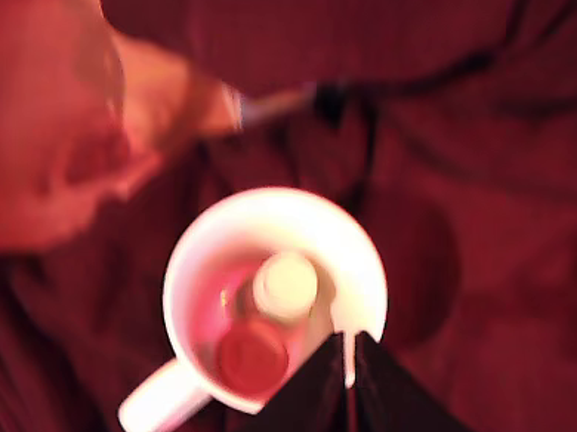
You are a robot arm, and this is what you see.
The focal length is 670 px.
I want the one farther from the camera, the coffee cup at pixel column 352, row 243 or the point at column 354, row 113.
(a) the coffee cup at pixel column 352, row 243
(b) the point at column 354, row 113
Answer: b
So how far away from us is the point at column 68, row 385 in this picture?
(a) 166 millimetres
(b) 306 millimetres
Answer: b
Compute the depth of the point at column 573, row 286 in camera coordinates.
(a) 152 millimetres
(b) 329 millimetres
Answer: b
